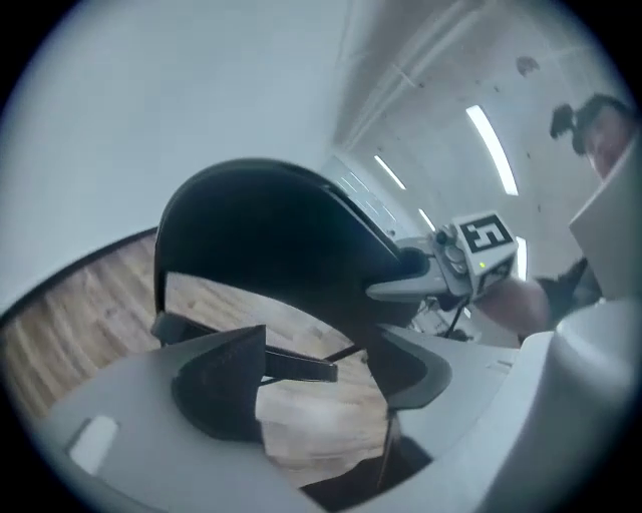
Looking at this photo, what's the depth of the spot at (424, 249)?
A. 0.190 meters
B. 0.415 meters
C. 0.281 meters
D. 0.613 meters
A.
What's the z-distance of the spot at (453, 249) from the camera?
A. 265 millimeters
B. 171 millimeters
B.
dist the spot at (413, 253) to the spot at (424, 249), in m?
0.019 meters
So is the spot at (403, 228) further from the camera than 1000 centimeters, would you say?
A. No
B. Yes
A.
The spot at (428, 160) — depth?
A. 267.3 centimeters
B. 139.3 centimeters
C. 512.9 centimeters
A.
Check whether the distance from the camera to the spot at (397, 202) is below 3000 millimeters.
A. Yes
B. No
B.
